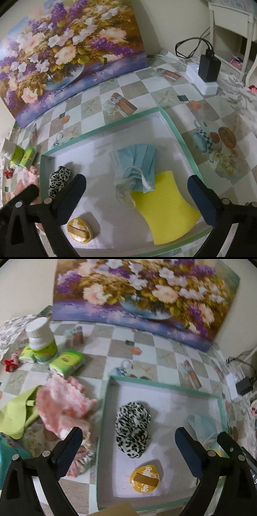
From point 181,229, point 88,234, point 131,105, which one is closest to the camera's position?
point 181,229

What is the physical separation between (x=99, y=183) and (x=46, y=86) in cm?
37.5

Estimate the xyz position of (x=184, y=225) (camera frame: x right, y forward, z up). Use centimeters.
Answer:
(7.1, 10.6, -12.4)

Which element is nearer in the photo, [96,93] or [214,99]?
[214,99]

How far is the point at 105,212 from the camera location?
0.543 ft

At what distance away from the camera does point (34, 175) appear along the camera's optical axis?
0.221m

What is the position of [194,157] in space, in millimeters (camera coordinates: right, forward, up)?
(115, 184, -49)

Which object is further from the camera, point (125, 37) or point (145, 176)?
point (125, 37)

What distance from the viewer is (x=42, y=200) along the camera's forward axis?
6.78 inches

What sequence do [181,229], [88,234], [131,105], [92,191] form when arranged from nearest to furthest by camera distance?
1. [181,229]
2. [88,234]
3. [92,191]
4. [131,105]

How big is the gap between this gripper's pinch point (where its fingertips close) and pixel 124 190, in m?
0.036

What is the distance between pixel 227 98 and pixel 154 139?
0.240 meters

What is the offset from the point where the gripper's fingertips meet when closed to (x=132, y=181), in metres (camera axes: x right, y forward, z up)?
(-0.003, 0.013, -0.017)

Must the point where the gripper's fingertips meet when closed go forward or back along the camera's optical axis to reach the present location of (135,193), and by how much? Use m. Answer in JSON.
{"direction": "forward", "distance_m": 0.019}

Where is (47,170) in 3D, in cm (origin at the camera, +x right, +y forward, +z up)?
(-19.6, 23.2, -9.6)

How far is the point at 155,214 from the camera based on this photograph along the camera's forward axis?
12.6cm

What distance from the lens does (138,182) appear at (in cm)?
14.1

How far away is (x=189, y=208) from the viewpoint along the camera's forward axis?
0.388 feet

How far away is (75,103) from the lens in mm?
353

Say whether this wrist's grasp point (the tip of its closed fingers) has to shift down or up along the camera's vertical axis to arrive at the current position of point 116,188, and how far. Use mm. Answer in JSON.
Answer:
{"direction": "down", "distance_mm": 29}

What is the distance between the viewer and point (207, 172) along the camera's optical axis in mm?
163

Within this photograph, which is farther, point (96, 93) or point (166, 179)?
point (96, 93)

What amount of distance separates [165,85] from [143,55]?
149 millimetres

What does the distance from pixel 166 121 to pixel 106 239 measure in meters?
0.240

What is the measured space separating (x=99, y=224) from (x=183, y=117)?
25.9 cm

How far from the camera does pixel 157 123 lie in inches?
9.32

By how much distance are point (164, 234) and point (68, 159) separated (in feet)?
0.767
